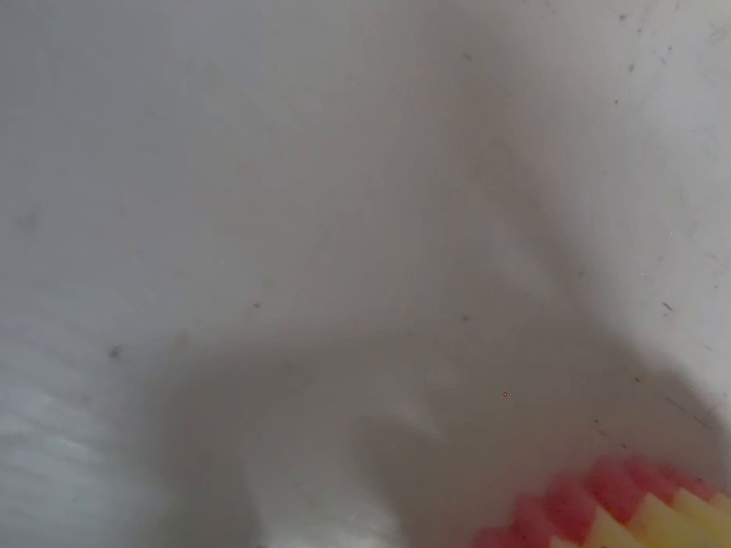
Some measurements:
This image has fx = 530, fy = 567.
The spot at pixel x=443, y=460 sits 0.118m from the camera.
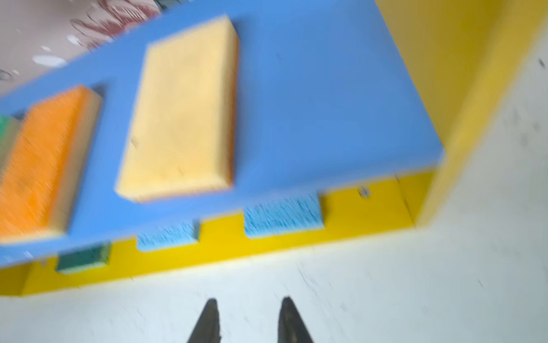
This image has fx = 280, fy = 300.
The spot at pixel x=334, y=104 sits 0.158m from the camera.
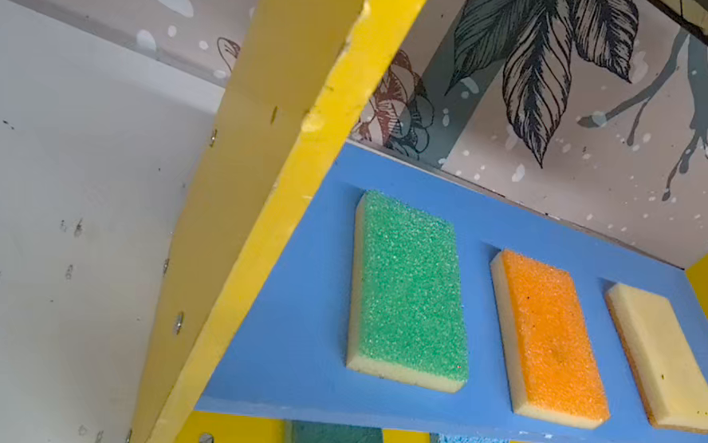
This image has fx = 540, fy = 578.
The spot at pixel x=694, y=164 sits 0.745m from the camera.
